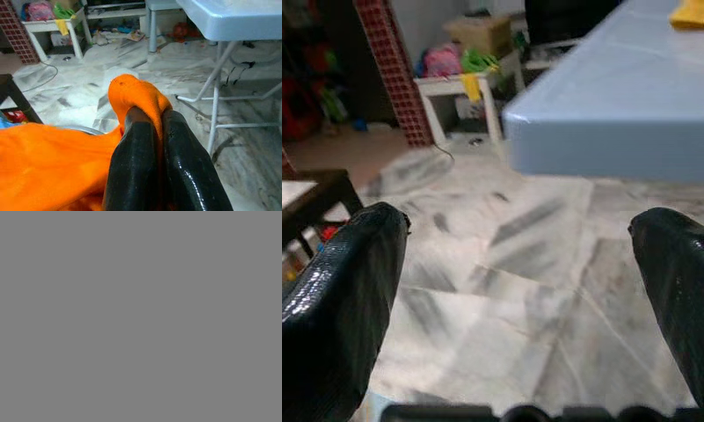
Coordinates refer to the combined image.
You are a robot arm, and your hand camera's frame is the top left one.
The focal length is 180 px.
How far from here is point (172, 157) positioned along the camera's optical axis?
61mm

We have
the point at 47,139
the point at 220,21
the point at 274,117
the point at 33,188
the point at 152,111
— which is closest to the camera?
the point at 152,111

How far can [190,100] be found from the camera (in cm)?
113.2

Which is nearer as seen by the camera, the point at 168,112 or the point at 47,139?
the point at 168,112

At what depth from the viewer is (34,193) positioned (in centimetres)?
11.0

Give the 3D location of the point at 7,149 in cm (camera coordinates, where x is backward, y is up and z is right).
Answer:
(-14.7, -3.7, -11.2)

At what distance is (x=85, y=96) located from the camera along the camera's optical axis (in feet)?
4.444

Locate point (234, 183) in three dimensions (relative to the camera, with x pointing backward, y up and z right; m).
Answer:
(-0.827, -0.369, 0.432)

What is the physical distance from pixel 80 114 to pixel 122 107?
1.176 metres

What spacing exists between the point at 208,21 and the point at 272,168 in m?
0.867

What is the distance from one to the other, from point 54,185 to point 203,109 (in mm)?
1166

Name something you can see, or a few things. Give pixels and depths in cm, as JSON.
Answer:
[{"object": "orange garment", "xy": [136, 95], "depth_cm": 8.7}]

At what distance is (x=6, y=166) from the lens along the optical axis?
133mm

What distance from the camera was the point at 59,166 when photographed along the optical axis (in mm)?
125

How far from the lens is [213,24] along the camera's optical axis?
1.116ft

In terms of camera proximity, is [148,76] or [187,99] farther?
[148,76]

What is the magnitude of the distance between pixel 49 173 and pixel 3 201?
0.028 metres

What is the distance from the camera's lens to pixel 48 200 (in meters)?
0.107
